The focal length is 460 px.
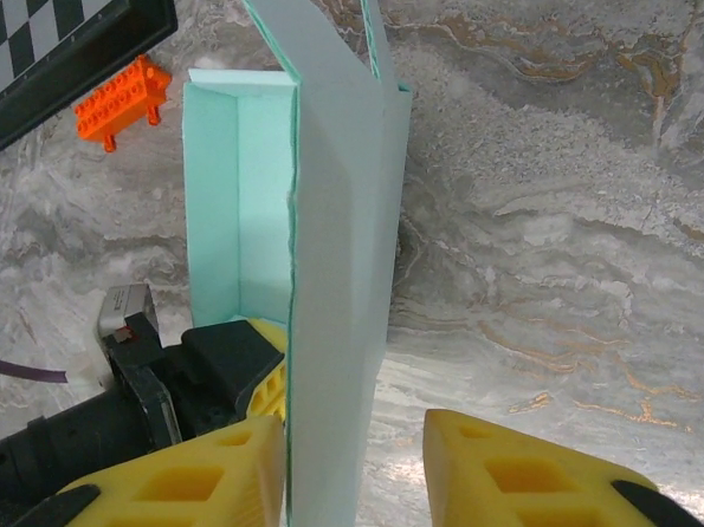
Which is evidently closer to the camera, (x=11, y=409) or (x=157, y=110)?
(x=157, y=110)

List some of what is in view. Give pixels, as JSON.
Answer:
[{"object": "paper box", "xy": [336, 213]}]

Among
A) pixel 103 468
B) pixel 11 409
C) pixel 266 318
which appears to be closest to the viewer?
pixel 103 468

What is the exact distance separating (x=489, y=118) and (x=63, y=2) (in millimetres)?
365

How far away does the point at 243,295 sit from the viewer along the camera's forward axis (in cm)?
29.4

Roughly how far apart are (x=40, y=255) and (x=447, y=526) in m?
0.546

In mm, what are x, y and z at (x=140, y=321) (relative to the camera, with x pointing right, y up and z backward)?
(-104, -29, -225)

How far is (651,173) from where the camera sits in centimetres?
21.3

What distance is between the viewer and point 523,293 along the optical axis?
0.245 meters

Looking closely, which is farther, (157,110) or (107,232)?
(107,232)

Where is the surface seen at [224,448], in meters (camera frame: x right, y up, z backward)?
(-0.021, -0.031, -0.076)

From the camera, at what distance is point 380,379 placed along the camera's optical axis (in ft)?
0.948

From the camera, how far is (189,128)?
0.233m

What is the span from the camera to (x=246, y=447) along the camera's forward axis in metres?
0.076

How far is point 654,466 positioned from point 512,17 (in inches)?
9.23

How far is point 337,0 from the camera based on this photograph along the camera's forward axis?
0.293m

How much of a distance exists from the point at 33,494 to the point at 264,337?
0.115m

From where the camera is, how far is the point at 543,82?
235mm
